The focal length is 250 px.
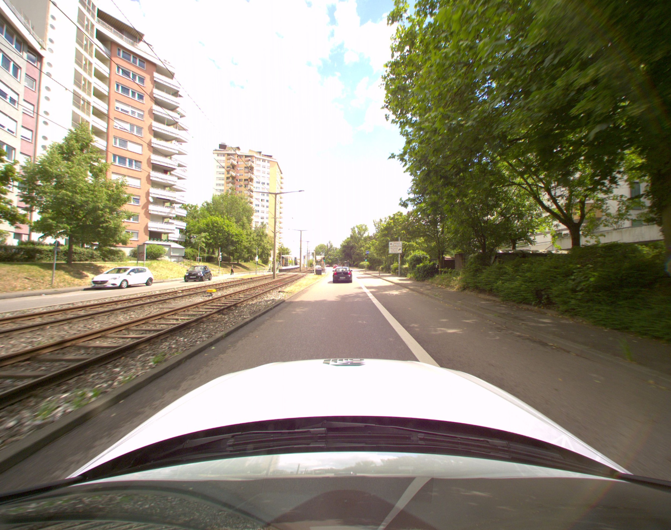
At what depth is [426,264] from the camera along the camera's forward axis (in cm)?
1978

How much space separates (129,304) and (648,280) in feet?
54.1

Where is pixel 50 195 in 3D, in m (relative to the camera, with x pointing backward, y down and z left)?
(-16.74, -4.50, 19.30)

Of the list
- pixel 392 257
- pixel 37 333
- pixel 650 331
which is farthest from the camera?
pixel 392 257

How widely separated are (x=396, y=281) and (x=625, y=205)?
12875 millimetres

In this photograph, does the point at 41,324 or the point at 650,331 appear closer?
the point at 650,331

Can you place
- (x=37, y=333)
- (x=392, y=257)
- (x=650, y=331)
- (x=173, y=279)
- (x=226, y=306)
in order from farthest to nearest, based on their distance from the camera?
(x=392, y=257) → (x=173, y=279) → (x=226, y=306) → (x=37, y=333) → (x=650, y=331)

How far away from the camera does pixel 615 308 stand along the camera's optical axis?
568cm

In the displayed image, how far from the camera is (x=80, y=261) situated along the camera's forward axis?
2420cm

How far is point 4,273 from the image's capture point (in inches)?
583

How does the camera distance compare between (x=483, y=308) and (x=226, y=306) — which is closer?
(x=483, y=308)

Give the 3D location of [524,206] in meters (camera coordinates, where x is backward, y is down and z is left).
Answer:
(-15.98, -3.58, -11.75)

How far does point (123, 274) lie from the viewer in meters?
16.8

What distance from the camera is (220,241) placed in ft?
145

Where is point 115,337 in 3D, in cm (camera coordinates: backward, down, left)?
(-563, 164, 503)

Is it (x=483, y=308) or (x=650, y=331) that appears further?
(x=483, y=308)

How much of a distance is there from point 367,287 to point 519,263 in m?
8.84

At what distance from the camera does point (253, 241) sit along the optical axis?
6024cm

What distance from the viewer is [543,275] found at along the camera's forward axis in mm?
7816

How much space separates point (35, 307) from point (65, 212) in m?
12.2

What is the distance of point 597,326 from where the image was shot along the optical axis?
5448mm

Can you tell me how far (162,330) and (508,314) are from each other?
917cm

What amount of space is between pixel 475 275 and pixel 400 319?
6.72 m
